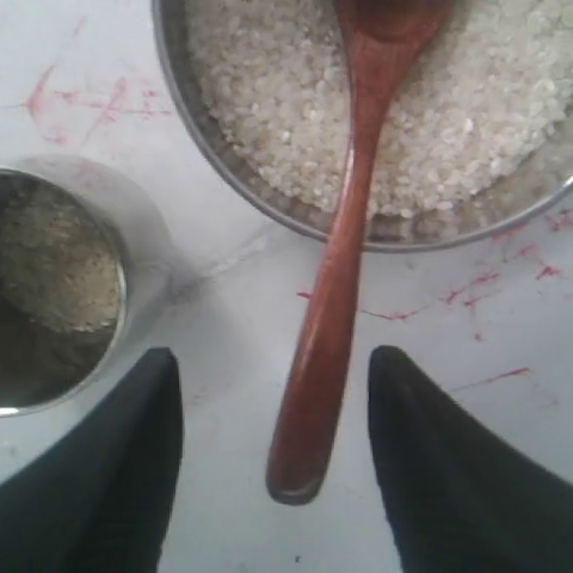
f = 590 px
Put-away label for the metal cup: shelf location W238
gripper-frame offset to the rice at (282,108), in m? Number only. Count left and down and forward as positive.
[-0.006, -0.053, 0.082]
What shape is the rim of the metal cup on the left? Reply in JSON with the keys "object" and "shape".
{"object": "metal cup rim", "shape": "round"}
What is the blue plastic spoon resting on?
The spoon is brown and looks wooden; it rests on a bowl of rice.
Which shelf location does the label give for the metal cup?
W238
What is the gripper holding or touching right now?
Nothing; its jaws are open
